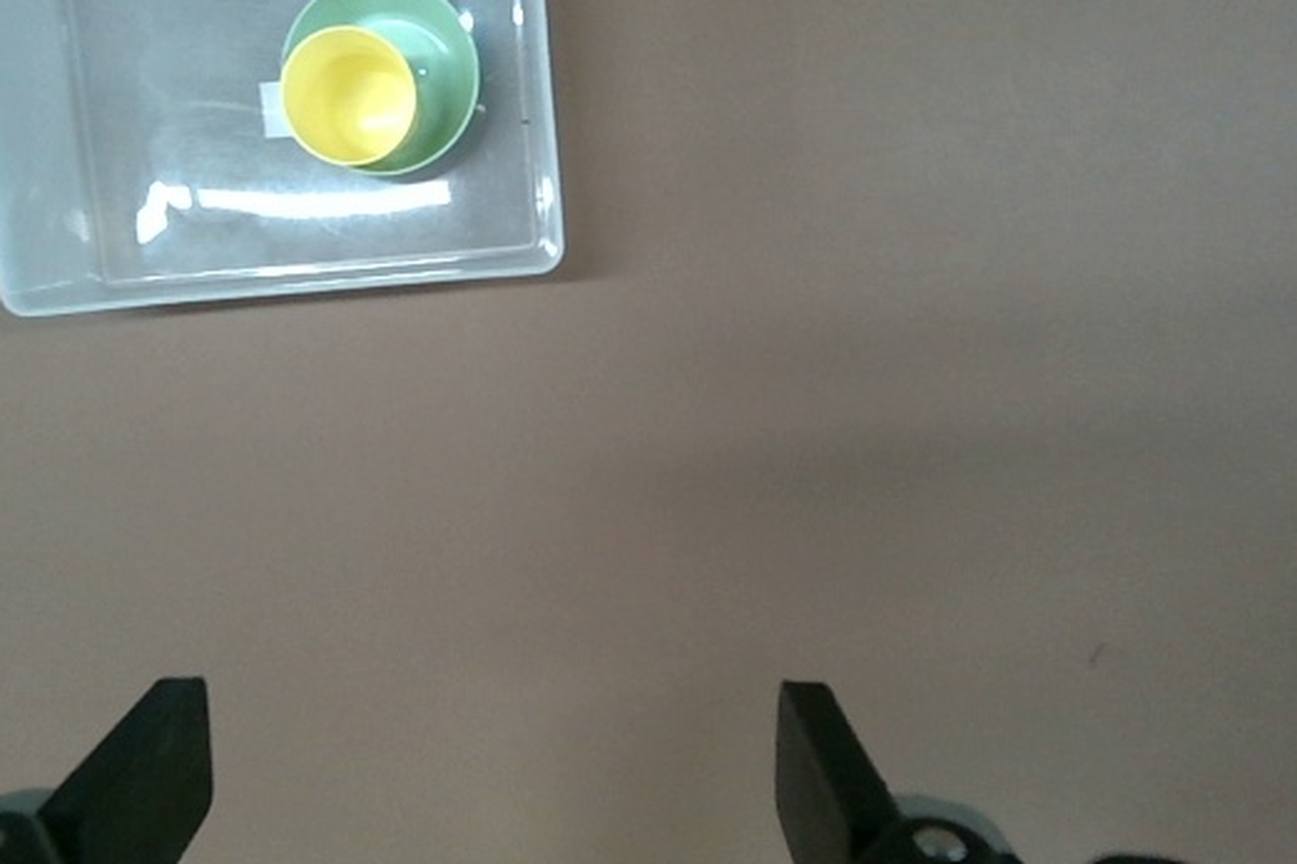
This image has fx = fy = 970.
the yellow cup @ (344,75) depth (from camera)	0.558 m
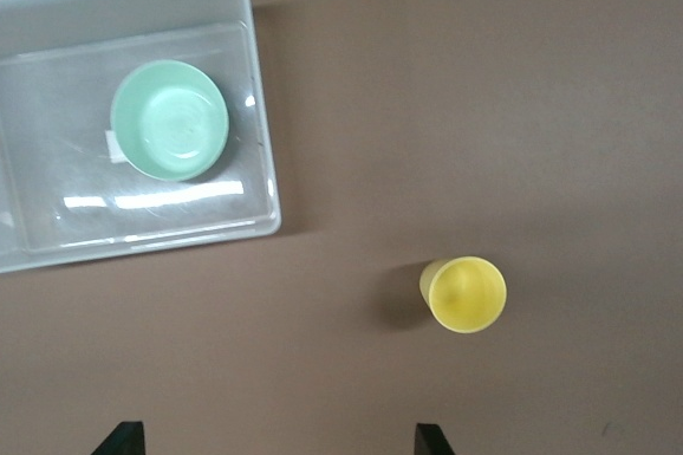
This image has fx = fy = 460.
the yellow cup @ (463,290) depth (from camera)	0.528 m
